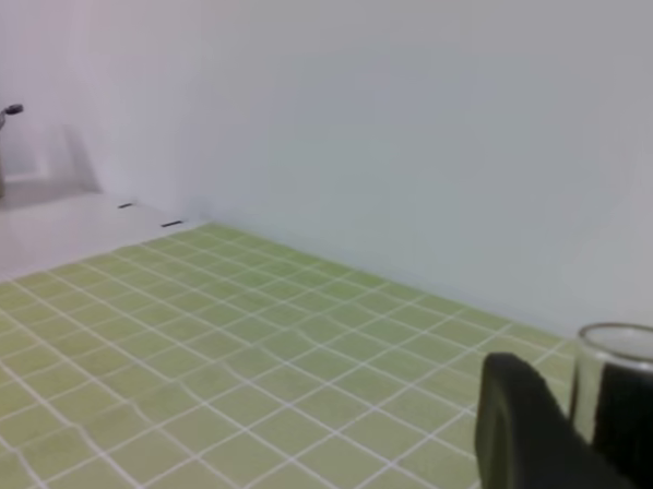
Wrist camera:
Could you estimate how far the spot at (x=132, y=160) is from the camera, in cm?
Approx. 103.4 centimetres
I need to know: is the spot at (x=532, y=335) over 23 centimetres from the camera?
Yep
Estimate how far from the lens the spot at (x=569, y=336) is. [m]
Approx. 0.557 metres
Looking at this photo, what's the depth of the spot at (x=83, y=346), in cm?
Approx. 55.8 centimetres
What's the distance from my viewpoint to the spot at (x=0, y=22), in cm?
Approx. 127.9 centimetres
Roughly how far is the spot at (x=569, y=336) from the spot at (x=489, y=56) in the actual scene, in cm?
Approx. 24.0 centimetres
